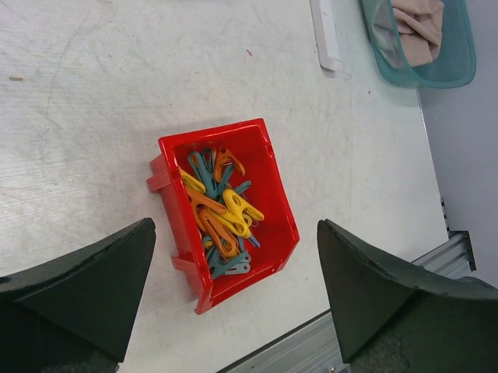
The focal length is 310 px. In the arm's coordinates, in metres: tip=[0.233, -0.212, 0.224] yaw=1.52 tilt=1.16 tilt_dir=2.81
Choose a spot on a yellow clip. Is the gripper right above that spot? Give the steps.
Yellow clip: at (237, 205)
Spot straight below the gripper: (136, 236)
Gap right in the image ≈ 0.093 m
Gap up in the image ≈ 0.036 m
Image right, in the arm's axes = (cos(yaw), sin(yaw)) = (cos(1.52), sin(1.52)) = (0.051, 0.999)
Image up, in the arm's axes = (-sin(yaw), cos(yaw)) = (-0.999, 0.051)
Move = gap right * image right + gap up * image up = 0.093 * (0.051, 0.999) + 0.036 * (-0.999, 0.051) = (-0.031, 0.095) m
Target = tip + move = (0.233, -0.212) + (-0.031, 0.095) = (0.202, -0.117) m
Distance to move = sqrt((-0.031)^2 + 0.095^2) = 0.100 m
Lined up (within 0.02 m)? 0.100 >= 0.02, so no
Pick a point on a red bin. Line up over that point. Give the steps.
Red bin: at (246, 137)
Spot straight below the gripper: (136, 236)
Gap right in the image ≈ 0.093 m
Gap up in the image ≈ 0.109 m
Image right, in the arm's axes = (cos(yaw), sin(yaw)) = (cos(1.52), sin(1.52)) = (0.051, 0.999)
Image up, in the arm's axes = (-sin(yaw), cos(yaw)) = (-0.999, 0.051)
Move = gap right * image right + gap up * image up = 0.093 * (0.051, 0.999) + 0.109 * (-0.999, 0.051) = (-0.104, 0.098) m
Target = tip + move = (0.233, -0.212) + (-0.104, 0.098) = (0.129, -0.114) m
Distance to move = sqrt((-0.104)^2 + 0.098^2) = 0.143 m
Lined up to begin with (within 0.02 m)? 0.143 >= 0.02, so no
